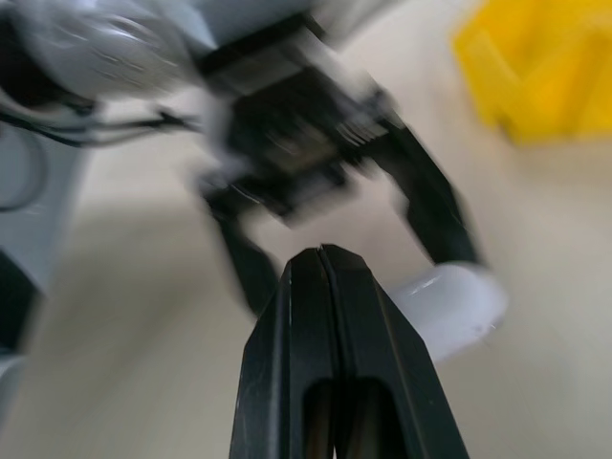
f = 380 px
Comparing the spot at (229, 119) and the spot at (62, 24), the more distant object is the spot at (62, 24).
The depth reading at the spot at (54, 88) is 0.185 m.
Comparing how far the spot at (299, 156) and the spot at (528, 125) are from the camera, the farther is the spot at (528, 125).
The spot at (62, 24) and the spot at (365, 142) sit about 0.139 m from each other.
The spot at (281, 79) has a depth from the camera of 0.127 m.
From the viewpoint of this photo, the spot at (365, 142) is 0.141 m away.
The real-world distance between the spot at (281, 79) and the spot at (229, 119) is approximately 0.024 m.
